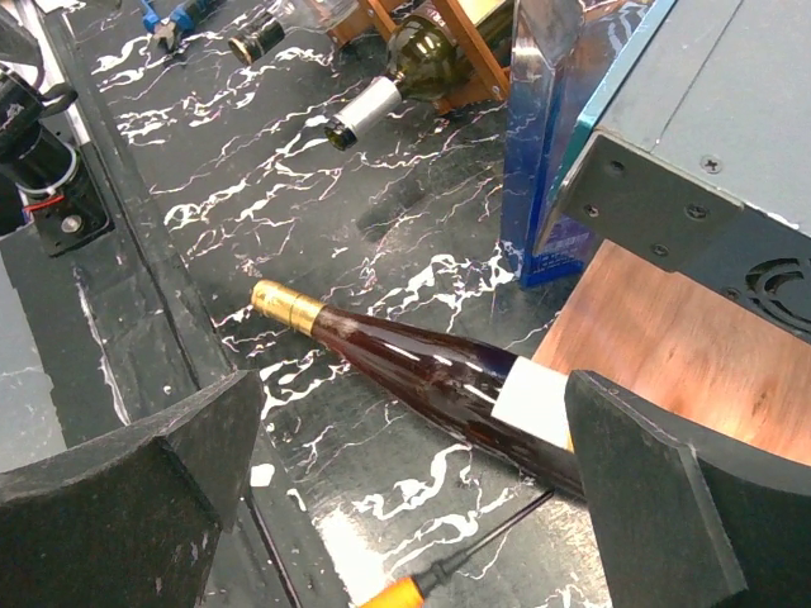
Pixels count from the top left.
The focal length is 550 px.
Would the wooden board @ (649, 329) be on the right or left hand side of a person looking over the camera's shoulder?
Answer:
right
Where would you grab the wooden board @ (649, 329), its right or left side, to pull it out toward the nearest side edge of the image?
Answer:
right
